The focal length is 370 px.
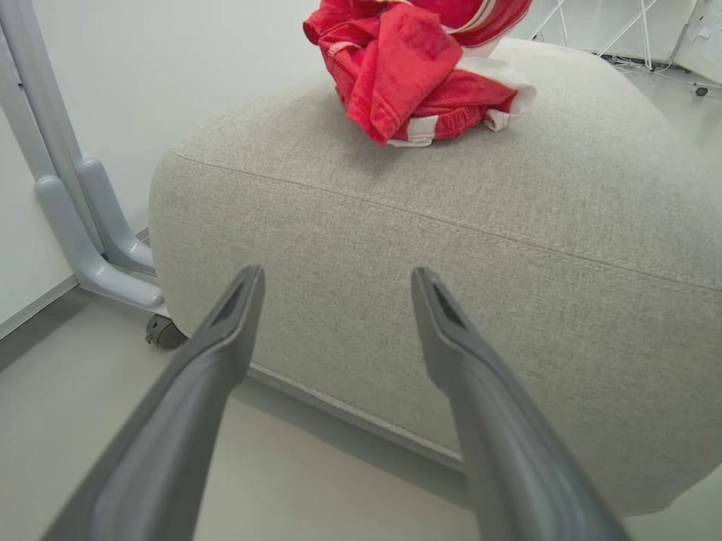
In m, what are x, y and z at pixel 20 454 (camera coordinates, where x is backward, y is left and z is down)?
(-0.393, 0.403, 0.222)

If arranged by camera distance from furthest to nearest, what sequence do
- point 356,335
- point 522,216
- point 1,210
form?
point 1,210, point 356,335, point 522,216

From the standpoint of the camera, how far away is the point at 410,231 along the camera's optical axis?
0.871ft

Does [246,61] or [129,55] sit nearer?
[129,55]

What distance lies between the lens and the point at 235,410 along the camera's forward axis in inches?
18.67

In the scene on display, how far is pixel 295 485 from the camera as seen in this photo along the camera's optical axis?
415 mm

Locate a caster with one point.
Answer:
(167, 333)

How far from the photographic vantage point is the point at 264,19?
823 mm

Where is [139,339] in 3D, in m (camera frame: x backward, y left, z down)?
(-0.544, 0.342, 0.107)

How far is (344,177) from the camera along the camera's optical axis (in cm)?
28.7

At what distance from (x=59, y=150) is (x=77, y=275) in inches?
7.47

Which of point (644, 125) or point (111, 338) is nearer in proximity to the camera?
point (644, 125)

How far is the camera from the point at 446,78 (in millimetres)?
279

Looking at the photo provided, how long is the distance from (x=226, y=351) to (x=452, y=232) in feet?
0.689

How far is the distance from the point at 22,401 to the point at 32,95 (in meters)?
0.404

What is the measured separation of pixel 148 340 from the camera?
51.9cm

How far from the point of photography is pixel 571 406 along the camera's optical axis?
10.50 inches

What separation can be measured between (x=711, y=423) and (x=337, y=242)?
0.907 ft
